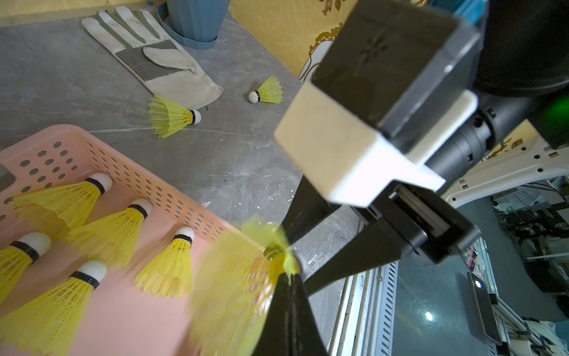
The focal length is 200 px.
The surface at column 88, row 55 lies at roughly 35.0cm from the camera.
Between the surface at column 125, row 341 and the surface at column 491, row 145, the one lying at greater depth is the surface at column 125, row 341.
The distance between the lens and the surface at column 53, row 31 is 34.0cm.
